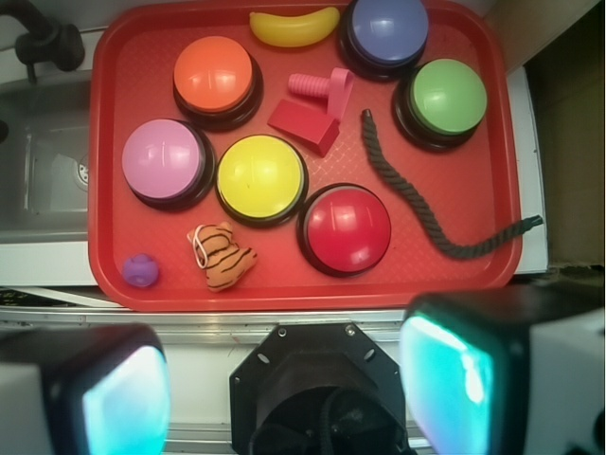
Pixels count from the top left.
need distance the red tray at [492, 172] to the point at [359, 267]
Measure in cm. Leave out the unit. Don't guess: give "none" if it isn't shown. 17.4
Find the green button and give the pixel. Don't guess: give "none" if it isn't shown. [448, 95]
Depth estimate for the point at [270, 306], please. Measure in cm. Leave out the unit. 28.2
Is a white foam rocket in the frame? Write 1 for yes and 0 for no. 0
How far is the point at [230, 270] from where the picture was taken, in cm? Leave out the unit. 26.6
